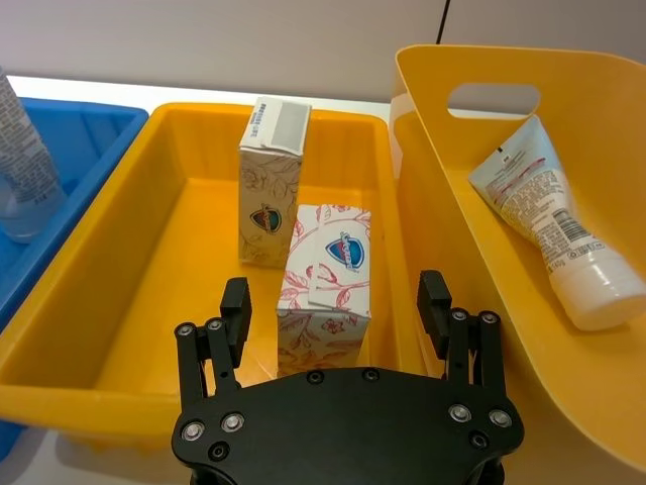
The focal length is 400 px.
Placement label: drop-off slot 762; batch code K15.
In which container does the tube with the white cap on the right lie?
In the yellow-orange bin on the right
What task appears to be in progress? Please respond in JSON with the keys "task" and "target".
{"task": "picking or sorting items in bins", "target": "patterned cardboard box"}
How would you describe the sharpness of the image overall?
Slightly soft but clear
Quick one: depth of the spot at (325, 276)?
Roughly 5.9in
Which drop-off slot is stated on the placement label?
Slot 762
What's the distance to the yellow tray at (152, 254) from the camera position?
Roughly 11.2in
